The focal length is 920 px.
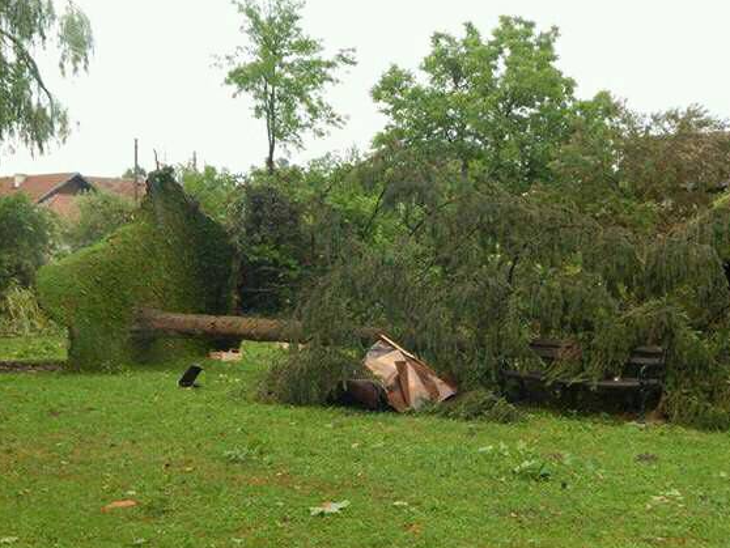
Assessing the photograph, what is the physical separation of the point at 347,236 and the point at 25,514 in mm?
6778

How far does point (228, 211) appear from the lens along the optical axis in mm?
22226

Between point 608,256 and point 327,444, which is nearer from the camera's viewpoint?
point 327,444

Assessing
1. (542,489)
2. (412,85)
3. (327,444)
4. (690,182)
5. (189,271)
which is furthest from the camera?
(412,85)

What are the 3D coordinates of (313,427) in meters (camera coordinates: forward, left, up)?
(9.24, 0.52, -1.54)

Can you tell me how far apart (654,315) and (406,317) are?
300 cm

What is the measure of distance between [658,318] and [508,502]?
4.60 m

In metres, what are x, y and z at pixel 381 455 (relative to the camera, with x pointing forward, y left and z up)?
(7.70, -0.14, -1.53)

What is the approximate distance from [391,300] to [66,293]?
498 cm

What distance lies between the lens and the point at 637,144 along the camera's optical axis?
24.4 m

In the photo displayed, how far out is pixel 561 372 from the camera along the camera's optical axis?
10.6 m

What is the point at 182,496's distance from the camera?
6313 mm

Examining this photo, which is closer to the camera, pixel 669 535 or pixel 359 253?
pixel 669 535

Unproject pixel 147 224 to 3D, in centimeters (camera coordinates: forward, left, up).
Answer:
(1508, 354, 81)

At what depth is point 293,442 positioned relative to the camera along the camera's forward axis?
8.25 metres

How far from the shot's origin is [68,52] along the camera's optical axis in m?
19.6

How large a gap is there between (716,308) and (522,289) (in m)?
2.27

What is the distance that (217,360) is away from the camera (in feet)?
51.0

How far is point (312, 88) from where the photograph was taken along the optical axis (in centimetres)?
3080

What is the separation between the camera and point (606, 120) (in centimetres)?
3207

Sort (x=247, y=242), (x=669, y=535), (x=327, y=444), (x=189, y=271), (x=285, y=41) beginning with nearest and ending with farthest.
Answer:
(x=669, y=535) → (x=327, y=444) → (x=189, y=271) → (x=247, y=242) → (x=285, y=41)

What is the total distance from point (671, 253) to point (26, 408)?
7389mm

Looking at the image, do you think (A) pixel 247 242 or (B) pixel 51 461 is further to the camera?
(A) pixel 247 242
